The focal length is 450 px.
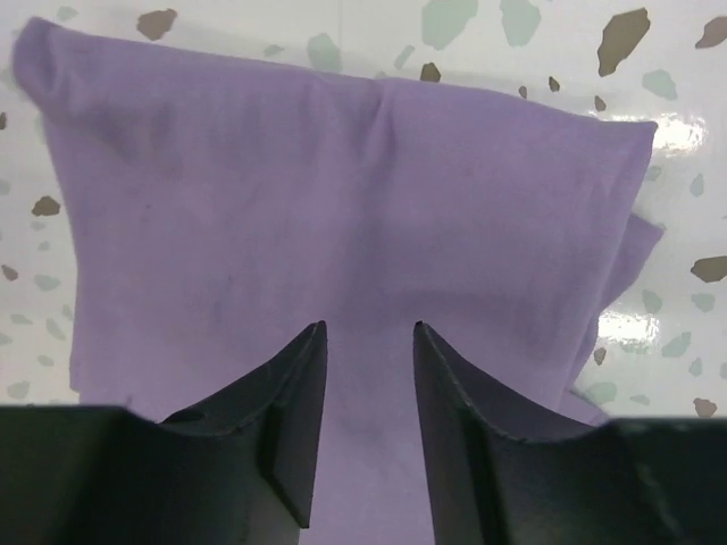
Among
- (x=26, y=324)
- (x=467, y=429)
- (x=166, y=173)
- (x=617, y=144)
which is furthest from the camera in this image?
(x=26, y=324)

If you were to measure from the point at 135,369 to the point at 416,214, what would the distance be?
6.89 inches

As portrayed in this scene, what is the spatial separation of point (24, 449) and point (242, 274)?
18.2cm

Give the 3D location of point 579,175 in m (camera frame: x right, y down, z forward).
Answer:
(0.074, -0.037, 0.159)

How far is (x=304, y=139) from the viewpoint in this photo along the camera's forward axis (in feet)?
0.597

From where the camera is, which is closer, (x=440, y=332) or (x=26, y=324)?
(x=440, y=332)

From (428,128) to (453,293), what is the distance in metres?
0.068

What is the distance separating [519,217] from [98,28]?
21.2 centimetres

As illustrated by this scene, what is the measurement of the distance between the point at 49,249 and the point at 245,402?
233 mm

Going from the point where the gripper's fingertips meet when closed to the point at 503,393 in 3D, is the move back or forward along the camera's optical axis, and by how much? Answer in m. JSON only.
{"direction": "back", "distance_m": 0.062}

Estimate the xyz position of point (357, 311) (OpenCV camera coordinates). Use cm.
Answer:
(-0.7, 1.4, 20.2)

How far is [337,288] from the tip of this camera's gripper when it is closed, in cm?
5.4

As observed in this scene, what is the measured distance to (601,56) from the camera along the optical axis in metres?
0.172

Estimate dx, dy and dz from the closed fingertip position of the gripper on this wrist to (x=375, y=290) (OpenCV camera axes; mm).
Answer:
(3, -13, 48)

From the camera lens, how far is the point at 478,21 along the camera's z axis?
17.7cm

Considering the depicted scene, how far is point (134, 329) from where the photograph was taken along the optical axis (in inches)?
9.22

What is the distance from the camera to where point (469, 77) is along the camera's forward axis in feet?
0.601

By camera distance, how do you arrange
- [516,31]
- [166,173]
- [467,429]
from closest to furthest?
1. [467,429]
2. [516,31]
3. [166,173]

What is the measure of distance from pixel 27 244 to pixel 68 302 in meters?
0.039

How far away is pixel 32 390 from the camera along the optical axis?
0.917ft

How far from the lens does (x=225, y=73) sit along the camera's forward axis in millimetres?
178

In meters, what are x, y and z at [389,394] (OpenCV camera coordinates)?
(0.008, 0.054, 0.210)

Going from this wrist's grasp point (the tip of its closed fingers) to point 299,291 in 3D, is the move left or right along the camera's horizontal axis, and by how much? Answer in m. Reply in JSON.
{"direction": "left", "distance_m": 0.032}

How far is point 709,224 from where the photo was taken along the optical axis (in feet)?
0.589

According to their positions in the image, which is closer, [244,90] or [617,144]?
[617,144]

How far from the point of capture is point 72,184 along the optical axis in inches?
8.42
